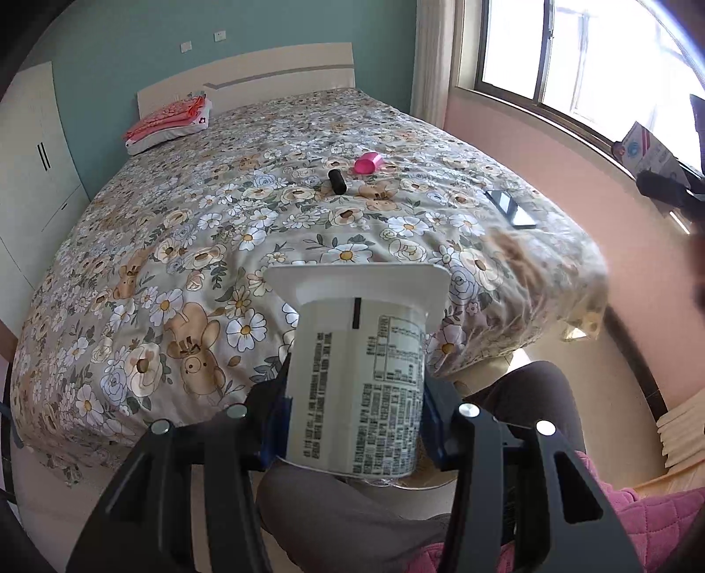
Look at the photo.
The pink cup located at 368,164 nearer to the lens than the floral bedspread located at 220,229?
no

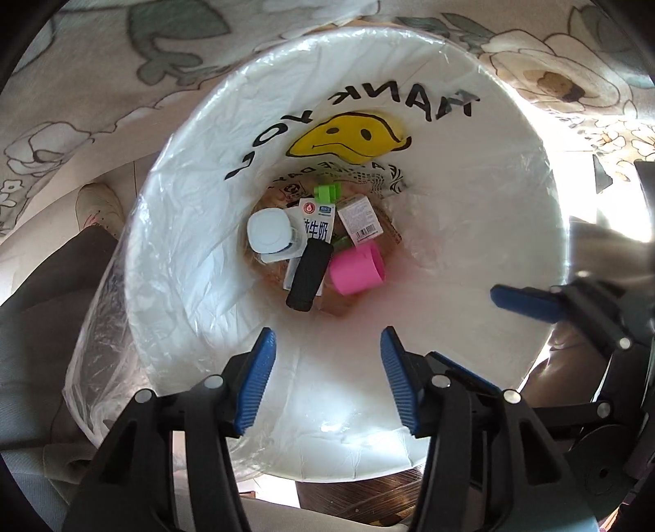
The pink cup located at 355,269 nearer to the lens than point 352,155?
no

